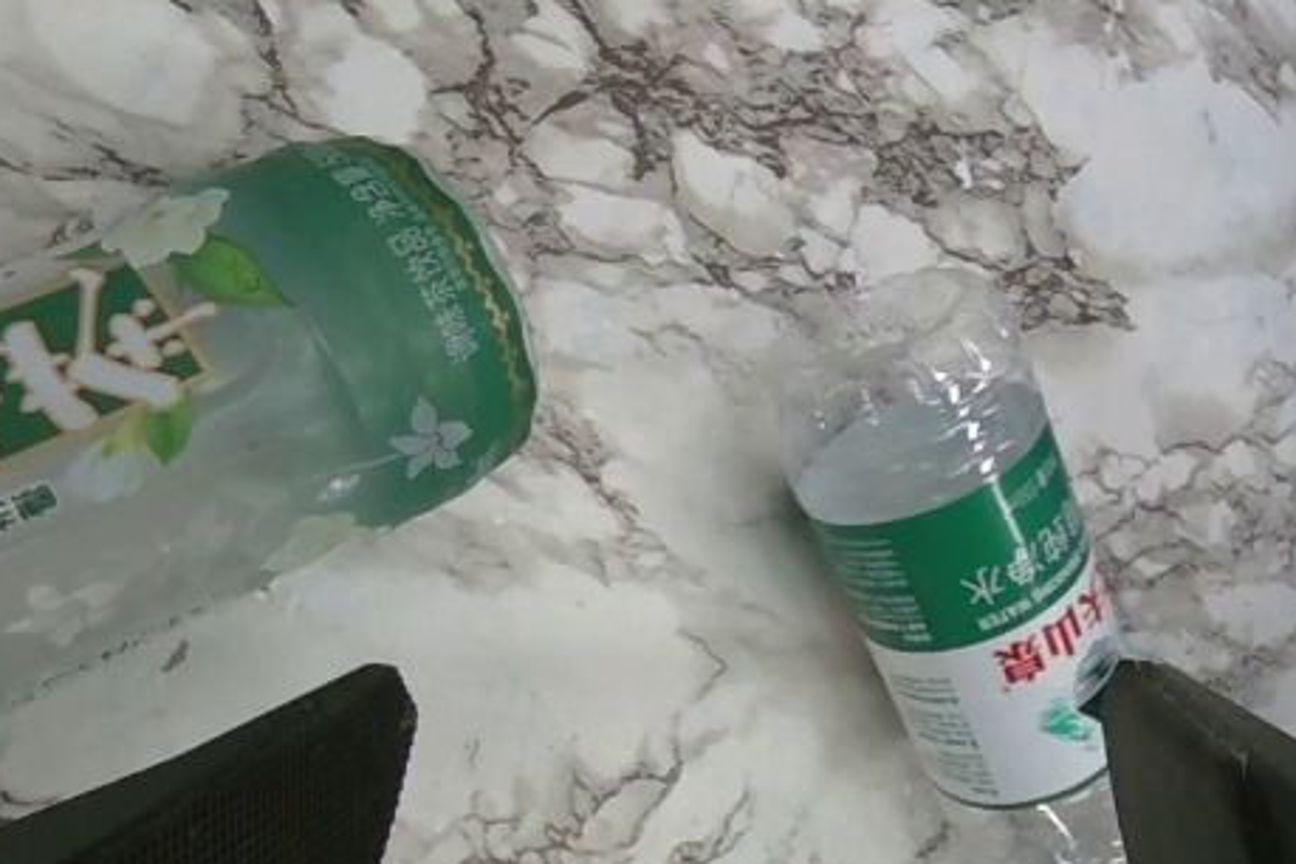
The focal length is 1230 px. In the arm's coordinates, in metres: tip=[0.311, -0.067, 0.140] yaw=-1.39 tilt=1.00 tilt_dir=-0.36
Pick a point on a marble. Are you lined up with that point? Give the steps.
Marble: at (772, 74)
Where the gripper would land if lowered vertically: (363, 589)
Error right in the picture ~ 0.105 m
Error up in the picture ~ 0.122 m
Picture right, in the arm's axes = (cos(yaw), sin(yaw)) = (cos(-1.39), sin(-1.39)) = (0.180, -0.984)
Picture up, in the arm's axes = (-sin(yaw), cos(yaw)) = (0.984, 0.180)
Move = error right * picture right + error up * picture up = 0.105 * (0.180, -0.984) + 0.122 * (0.984, 0.180) = (0.139, -0.081) m
Goal = tip + move = (0.311, -0.067) + (0.139, -0.081) = (0.450, -0.148) m
Length of the move = sqrt(0.139**2 + (-0.081)**2) = 0.161 m
Lined up (within 0.02 m)? 0.161 >= 0.02, so no
